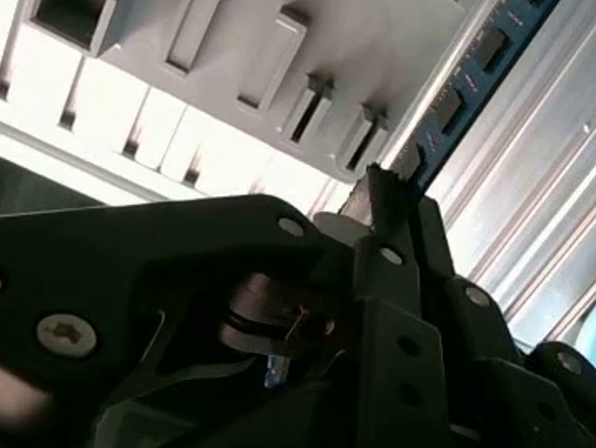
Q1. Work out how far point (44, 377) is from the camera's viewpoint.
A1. roughly 7.1 cm

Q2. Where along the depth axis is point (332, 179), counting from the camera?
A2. roughly 41.5 cm

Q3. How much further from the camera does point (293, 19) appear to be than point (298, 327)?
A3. roughly 23.9 cm

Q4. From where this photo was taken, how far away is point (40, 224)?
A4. roughly 9.3 cm

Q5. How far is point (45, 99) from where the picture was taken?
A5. roughly 40.4 cm

